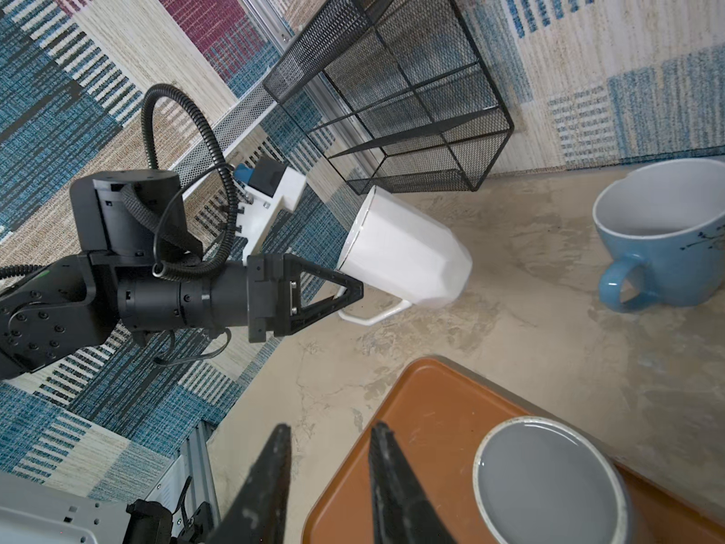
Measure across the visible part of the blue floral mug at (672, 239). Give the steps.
True size: about 11.8 cm
Edge pixels: (666, 161), (678, 305)
Size in the image = sqrt((678 - 666)^2 + (305 - 161)^2) = 144 px
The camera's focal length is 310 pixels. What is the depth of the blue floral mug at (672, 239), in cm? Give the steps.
Distance = focal length * true size / size in the image = 310 * 11.8 / 144 = 25.4 cm
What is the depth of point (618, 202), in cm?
27.8
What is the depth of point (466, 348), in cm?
39.1
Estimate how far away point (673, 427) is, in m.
0.236
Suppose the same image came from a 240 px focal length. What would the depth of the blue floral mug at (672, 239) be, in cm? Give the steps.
Distance = focal length * true size / size in the image = 240 * 11.8 / 144 = 19.7 cm
